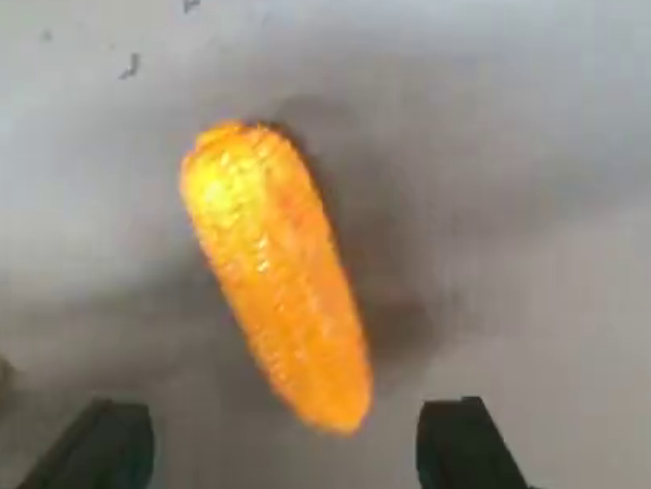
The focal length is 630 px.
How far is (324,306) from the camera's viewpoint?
23.2 centimetres

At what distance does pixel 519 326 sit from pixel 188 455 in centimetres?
16.7

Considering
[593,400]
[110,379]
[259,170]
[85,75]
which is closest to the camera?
[259,170]

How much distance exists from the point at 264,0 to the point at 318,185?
0.07 m

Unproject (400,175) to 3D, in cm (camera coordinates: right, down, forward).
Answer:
(3.0, -2.7, 24.8)

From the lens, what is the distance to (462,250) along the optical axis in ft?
0.84

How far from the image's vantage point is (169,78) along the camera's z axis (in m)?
0.25

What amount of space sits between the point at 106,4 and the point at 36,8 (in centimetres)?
2.9

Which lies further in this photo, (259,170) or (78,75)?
(78,75)

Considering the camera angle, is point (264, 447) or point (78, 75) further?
point (264, 447)

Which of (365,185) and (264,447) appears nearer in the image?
(365,185)

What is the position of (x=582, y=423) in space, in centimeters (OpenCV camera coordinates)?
(11.2, 7.8, 27.5)

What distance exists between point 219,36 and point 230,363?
14.2 centimetres

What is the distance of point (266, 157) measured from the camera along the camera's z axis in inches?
8.45

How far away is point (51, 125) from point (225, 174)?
9.6cm

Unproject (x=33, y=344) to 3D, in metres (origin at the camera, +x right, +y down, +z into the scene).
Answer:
(-0.137, 0.047, 0.295)

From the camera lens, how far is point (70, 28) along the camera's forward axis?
0.24 metres

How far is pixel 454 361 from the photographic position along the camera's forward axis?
0.27 m

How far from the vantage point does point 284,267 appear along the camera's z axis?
22.2 cm

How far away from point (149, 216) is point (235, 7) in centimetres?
9.4

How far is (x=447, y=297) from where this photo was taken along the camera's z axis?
26.3 centimetres

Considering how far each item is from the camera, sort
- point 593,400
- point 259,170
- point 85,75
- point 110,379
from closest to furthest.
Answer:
point 259,170 < point 85,75 < point 593,400 < point 110,379

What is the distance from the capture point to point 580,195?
0.24 m
